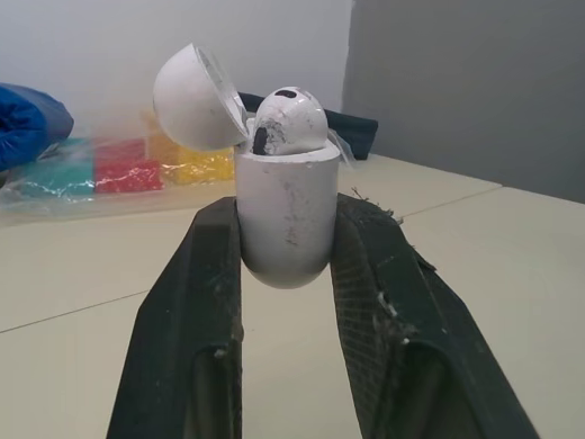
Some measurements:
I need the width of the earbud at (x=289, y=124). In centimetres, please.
About 1.4 cm

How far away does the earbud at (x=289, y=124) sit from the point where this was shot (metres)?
About 0.080 m

